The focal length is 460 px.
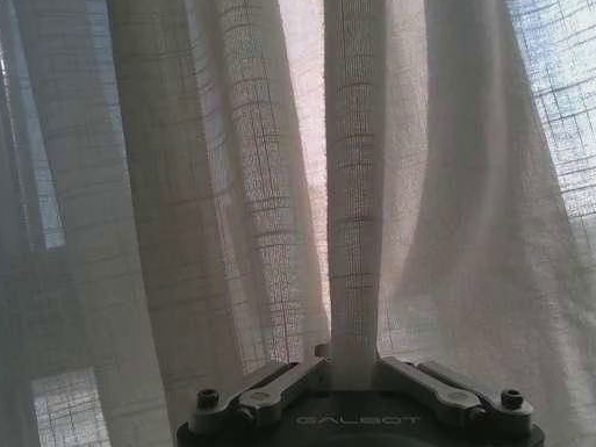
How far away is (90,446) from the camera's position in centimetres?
26.6

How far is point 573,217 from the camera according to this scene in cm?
26.2

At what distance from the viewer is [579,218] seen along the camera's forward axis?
0.260 meters

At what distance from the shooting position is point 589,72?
269 millimetres

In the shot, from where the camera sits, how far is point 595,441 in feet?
0.780

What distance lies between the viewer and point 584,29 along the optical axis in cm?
27.3

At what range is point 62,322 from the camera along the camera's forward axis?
0.270 metres

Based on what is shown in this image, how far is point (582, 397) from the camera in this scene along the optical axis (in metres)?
0.244
